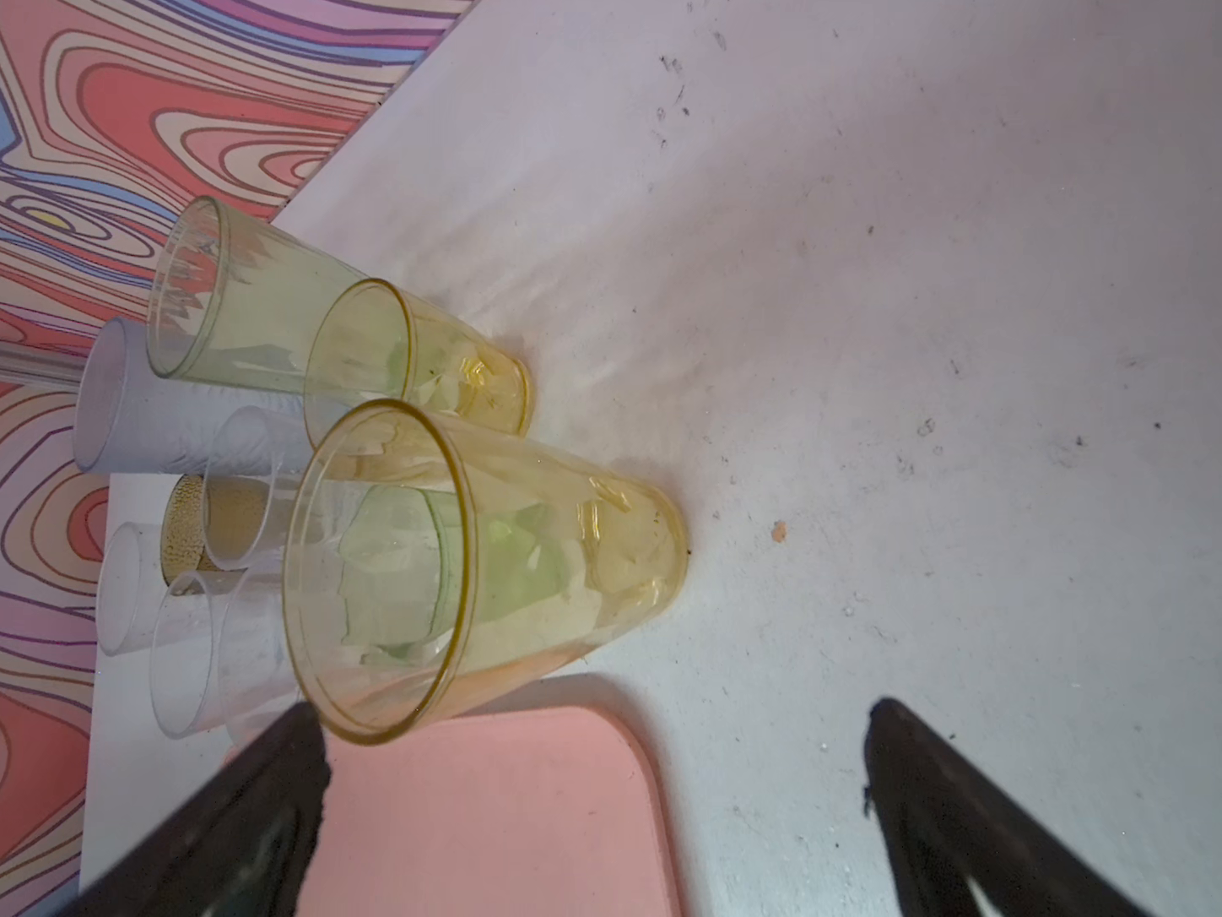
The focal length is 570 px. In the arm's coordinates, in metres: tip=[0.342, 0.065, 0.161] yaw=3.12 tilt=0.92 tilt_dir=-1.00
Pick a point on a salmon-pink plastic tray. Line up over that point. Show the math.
Salmon-pink plastic tray: pixel (502, 813)
Where the gripper would land: (816, 636)
Offset right in the picture ≈ -0.157 m
Offset up in the picture ≈ -0.085 m
Picture right, in the arm's axes = (cos(yaw), sin(yaw)) = (cos(3.12), sin(3.12)) = (-1.000, 0.022)
Picture up, in the arm's axes = (-sin(yaw), cos(yaw)) = (-0.022, -1.000)
Move = offset right * picture right + offset up * picture up = -0.157 * (-1.000, 0.022) + (-0.085) * (-0.022, -1.000) = (0.159, 0.082) m
New position = tip + move = (0.342, 0.065) + (0.159, 0.082) = (0.501, 0.147) m
Length of the move = sqrt(0.159^2 + 0.082^2) = 0.179 m
Lined up before the move (within 0.02 m)? 0.179 >= 0.02, so no
